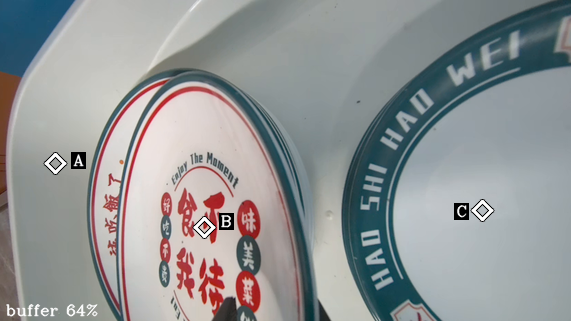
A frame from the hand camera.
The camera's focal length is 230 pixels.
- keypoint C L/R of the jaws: Right
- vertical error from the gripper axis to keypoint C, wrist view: Up: 2.0 cm
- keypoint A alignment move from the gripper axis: Left: 18.8 cm; up: 0.5 cm
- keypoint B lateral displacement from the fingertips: Left: 3.8 cm
